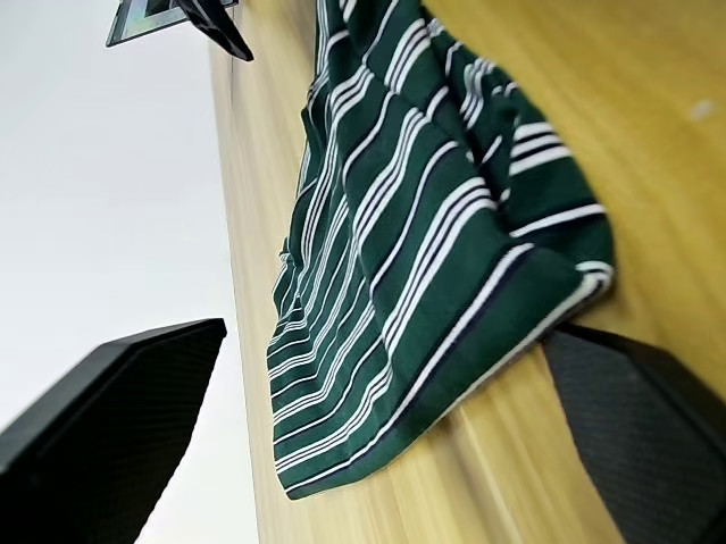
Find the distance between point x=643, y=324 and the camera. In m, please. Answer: Roughly 0.071 m.
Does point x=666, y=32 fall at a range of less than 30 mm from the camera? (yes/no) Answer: No.
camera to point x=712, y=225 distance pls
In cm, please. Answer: Roughly 6.3 cm.
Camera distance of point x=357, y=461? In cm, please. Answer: Roughly 17.4 cm.
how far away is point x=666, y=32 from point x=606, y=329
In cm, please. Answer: Roughly 6.2 cm.
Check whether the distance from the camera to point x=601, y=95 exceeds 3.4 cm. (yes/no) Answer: Yes.
